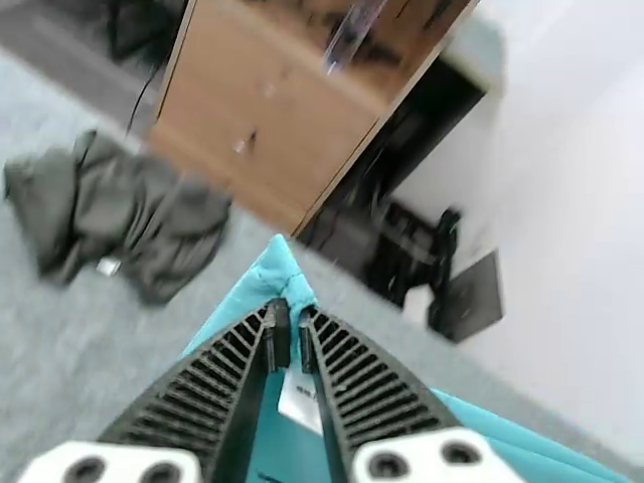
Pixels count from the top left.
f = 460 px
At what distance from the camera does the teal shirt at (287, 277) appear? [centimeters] About 14.3cm
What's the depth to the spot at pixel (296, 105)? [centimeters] About 107.3cm
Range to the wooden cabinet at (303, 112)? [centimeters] About 107.9cm
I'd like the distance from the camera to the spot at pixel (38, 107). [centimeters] About 54.1cm
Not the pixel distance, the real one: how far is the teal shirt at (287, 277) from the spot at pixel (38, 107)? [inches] About 20.9in
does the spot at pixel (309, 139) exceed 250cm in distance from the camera Nope
